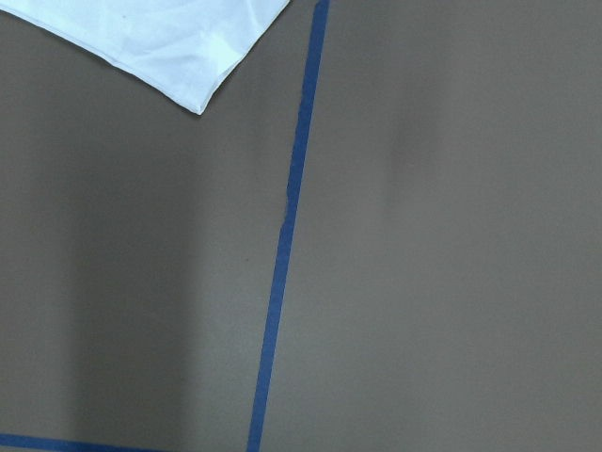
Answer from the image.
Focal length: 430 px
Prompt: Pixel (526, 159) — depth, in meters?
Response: Its depth is about 0.330 m.

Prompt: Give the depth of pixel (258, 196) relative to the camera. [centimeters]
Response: Maybe 32.0 cm.

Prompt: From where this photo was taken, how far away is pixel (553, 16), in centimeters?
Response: The camera is 31.7 cm from pixel (553, 16).

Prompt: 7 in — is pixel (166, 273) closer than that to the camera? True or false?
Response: False

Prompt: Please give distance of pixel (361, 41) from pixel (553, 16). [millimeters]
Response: Around 144 mm, point to point.

